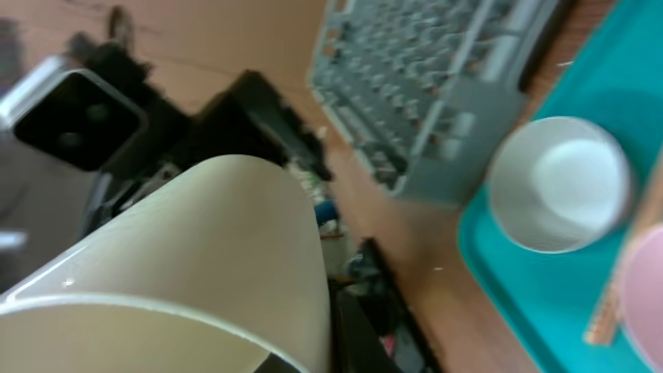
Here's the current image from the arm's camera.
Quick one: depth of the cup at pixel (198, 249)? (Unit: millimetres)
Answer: 59
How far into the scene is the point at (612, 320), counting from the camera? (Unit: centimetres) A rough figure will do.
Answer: 27
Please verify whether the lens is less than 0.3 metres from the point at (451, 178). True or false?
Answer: False
